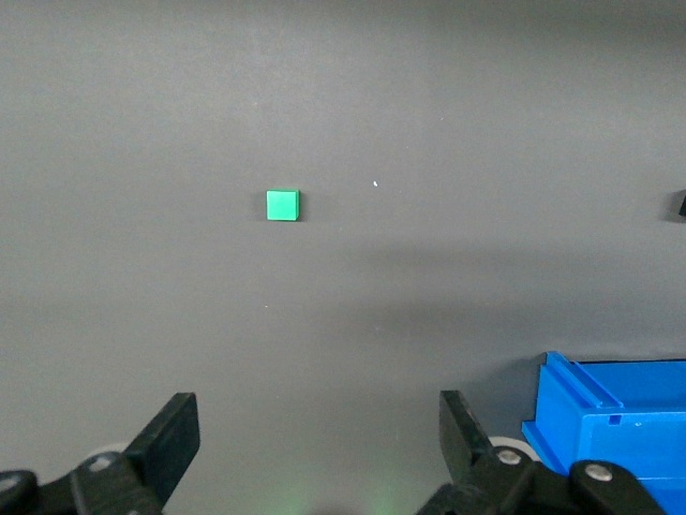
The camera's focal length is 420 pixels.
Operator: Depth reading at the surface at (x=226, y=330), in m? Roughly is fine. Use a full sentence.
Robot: The image puts the surface at (x=226, y=330) at a depth of 0.59 meters.
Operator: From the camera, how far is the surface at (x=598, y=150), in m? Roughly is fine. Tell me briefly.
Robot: The surface at (x=598, y=150) is at a depth of 0.53 meters.
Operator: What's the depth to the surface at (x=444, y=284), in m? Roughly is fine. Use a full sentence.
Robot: The surface at (x=444, y=284) appears at a camera distance of 0.57 meters.
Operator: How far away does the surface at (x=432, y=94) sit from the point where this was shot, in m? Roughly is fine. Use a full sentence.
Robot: The camera sees the surface at (x=432, y=94) at a depth of 0.51 meters.
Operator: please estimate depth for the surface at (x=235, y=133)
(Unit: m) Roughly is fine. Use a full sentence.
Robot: From the lens, the surface at (x=235, y=133) is about 0.52 meters away.
